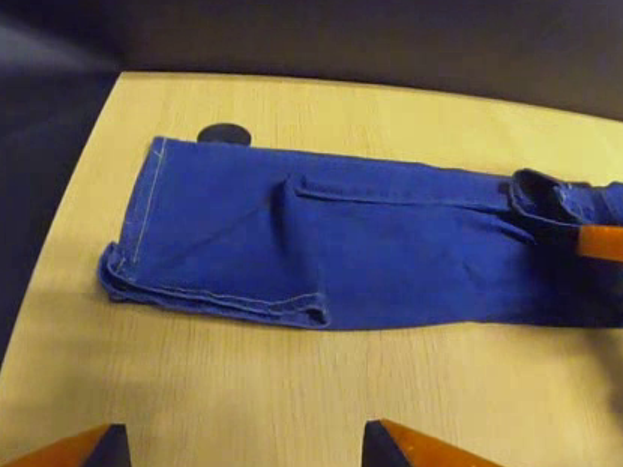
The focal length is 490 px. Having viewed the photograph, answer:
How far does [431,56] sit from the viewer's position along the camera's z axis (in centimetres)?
47.2

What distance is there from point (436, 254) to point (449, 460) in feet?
0.862

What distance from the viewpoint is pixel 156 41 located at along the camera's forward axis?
418 millimetres

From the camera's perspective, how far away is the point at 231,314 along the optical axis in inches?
12.06

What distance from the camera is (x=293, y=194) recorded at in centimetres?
38.4

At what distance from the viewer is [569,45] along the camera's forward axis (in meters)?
0.449

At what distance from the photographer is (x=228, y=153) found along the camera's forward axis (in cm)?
40.6

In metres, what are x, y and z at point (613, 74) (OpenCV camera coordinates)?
(0.392, -0.218, 0.491)

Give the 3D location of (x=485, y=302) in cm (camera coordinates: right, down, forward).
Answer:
(13.3, 5.9, 34.4)

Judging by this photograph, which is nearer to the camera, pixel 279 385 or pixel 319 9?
pixel 279 385

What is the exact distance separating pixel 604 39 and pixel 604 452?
472mm

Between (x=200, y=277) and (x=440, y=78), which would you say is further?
(x=440, y=78)

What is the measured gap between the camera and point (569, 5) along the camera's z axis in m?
0.393

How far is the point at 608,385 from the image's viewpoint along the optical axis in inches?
12.13

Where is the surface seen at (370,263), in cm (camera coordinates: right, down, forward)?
(4.4, 2.5, 35.5)

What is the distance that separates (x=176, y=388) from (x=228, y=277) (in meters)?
0.096

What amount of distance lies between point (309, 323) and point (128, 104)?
0.311 meters

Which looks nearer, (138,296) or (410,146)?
(138,296)

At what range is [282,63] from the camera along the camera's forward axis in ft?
1.545

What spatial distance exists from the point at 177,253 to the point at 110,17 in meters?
0.261

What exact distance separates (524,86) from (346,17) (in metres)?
0.252
